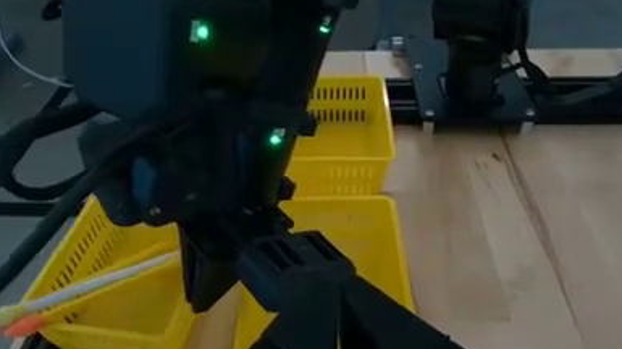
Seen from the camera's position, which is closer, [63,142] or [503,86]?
[503,86]

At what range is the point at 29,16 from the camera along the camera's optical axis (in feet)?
9.812

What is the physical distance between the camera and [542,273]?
1.404 feet

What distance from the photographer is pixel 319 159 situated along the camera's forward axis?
1.529ft

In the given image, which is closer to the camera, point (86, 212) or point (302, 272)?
point (302, 272)

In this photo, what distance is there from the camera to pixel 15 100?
2.314 metres

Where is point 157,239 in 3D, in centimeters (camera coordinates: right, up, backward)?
(-13.5, -5.8, -45.3)

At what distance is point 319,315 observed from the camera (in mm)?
83

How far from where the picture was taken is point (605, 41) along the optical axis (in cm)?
256.1

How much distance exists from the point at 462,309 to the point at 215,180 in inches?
9.43

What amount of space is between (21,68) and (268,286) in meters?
2.735

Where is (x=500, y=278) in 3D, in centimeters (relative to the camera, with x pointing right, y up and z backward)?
(15.4, -8.5, -42.4)

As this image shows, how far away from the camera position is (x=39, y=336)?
0.368 meters

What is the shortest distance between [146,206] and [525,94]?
49.0cm

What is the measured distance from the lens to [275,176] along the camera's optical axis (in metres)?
0.287

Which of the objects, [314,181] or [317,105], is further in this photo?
[317,105]

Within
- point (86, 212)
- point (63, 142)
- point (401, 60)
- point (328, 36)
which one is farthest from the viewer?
point (63, 142)

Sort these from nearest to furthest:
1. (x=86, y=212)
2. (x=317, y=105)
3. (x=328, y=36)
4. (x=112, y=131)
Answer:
(x=112, y=131) < (x=328, y=36) < (x=86, y=212) < (x=317, y=105)

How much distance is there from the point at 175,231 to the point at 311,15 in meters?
0.264

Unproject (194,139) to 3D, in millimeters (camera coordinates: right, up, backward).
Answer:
(-55, 16, -246)

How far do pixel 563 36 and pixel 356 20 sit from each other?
3.329ft

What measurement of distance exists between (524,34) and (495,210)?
19.5cm

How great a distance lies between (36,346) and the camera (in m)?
0.365
